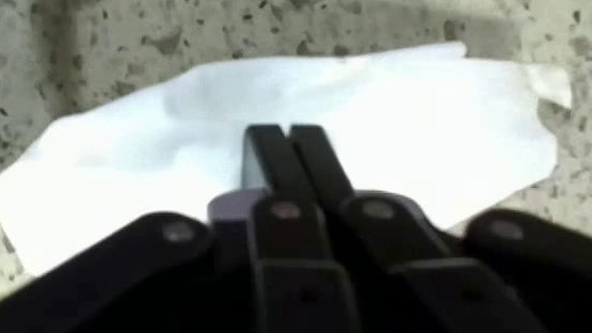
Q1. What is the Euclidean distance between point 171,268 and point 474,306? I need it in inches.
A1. 1.6 inches

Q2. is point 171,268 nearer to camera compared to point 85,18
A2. yes

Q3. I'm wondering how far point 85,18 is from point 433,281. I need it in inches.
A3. 5.5 inches

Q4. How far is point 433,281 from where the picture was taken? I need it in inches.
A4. 4.2 inches

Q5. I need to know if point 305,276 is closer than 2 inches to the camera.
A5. no

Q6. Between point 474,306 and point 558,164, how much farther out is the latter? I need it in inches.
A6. 5.4 inches

